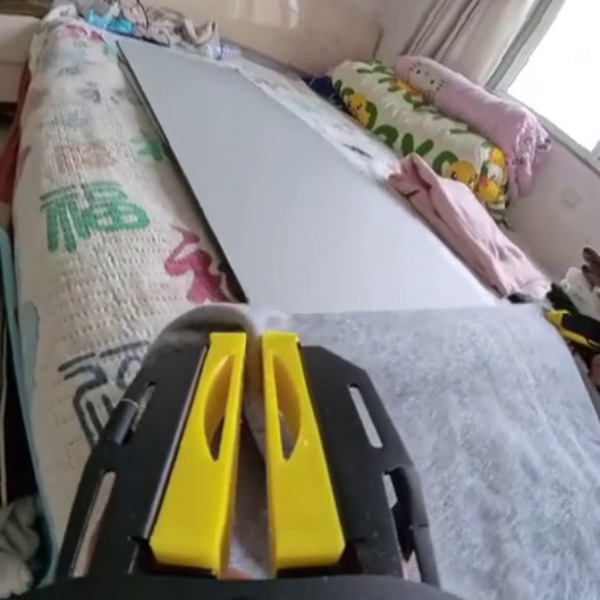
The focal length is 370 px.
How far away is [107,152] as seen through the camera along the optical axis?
61.8cm

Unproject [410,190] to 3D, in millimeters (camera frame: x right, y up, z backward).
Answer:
(432, 421, -1386)

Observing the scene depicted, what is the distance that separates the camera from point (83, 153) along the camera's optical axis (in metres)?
0.590

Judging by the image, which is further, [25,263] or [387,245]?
[387,245]

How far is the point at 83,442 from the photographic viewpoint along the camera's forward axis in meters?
0.270

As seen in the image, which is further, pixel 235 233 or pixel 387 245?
pixel 387 245

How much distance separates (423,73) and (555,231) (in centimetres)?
167.1

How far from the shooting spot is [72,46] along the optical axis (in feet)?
3.743

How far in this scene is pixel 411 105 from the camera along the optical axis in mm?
2553

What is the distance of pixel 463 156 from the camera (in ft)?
7.337

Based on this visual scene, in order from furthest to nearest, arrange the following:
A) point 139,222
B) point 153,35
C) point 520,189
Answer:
point 520,189 > point 153,35 > point 139,222

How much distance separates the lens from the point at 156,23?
1.920 m

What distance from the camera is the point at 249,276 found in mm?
481

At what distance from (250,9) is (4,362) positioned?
352.6cm

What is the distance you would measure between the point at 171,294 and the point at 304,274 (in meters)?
0.207

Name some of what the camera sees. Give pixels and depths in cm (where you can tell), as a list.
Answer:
- white board [272, 181]: 78.4 cm
- gray long sleeve [471, 459]

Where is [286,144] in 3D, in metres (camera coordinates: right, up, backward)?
(-0.033, 0.473, -1.081)

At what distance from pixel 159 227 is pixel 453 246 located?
1.031m
